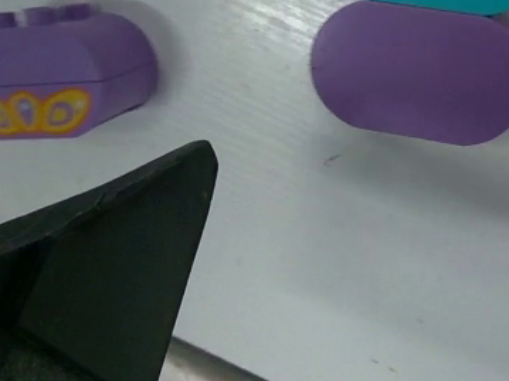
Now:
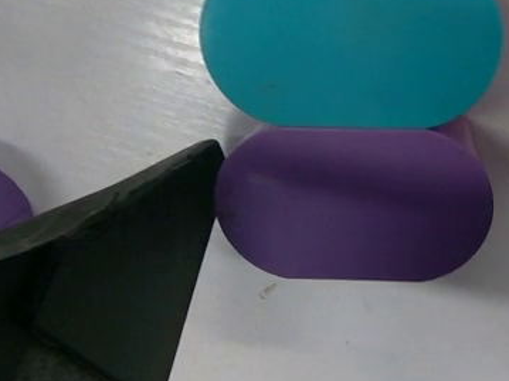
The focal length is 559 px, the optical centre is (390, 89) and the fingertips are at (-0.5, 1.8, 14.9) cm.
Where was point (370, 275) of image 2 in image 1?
[423, 133]
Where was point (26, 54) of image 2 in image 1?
out of view
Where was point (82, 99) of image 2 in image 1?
out of view
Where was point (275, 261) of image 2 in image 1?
[349, 108]
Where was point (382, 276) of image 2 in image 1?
[432, 135]
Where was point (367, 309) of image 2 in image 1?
[411, 181]
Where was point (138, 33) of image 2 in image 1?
out of view
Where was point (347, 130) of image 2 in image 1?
[422, 10]
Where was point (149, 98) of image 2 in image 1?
out of view
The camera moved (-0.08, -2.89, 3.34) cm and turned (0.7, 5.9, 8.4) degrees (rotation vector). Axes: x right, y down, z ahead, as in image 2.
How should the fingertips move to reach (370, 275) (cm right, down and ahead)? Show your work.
Same point in image 1: (423, 133)
Lens distortion: small
With the camera's turn undone = (423, 133) rotated by (-0.7, -5.9, -8.4) degrees = (372, 139)
Parallax in y = 139 - 275 = -136 px
Pixels from centre = 139 - 89 = 50 px
Depth = (focal length × move down - pixels from centre × move ahead) / parallax = (559 × (-2.89) - 50 × 3.34) / (-136) = (-1615.51 - 167) / (-136) = -1782.51 / (-136) = 13.1 cm
Right of the camera = (x - centre x) × depth / focal length = (370 - 390) × 13.1 / 559 = -0.5 cm
Down from the camera = (y - centre y) × depth / focal length = (275 - 89) × 13.1 / 559 = 4.4 cm
Offset = (right, down, depth) - fingertips = (-0.5, 4.4, 13.1) - (-0.5, 1.8, 14.9) = (0.0, 2.6, -1.8) cm
Between the fingers? maybe
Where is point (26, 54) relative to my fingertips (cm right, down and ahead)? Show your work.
Same point in image 1: out of view, so can't triangulate
Depth by eye ≈ 15.1 cm
Right of the camera ≈ -10.0 cm
Down from the camera ≈ -1.0 cm
Offset = (right, down, depth) - fingertips = (-10.0, -1.0, 15.1) - (-0.5, 1.8, 14.9) = (-9.5, -2.8, 0.2) cm
Between the fingers? no
